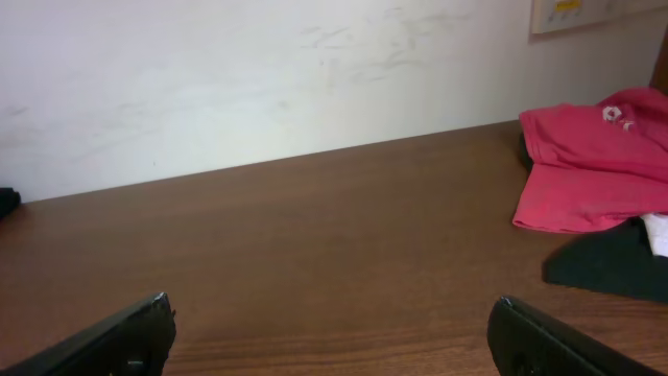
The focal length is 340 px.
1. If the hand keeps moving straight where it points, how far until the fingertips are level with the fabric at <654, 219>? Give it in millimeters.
Around 200mm forward.
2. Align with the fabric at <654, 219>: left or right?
Going by the photo, right.
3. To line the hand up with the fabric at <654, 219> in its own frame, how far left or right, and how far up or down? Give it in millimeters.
It's 297mm right and 85mm down in the gripper's frame.
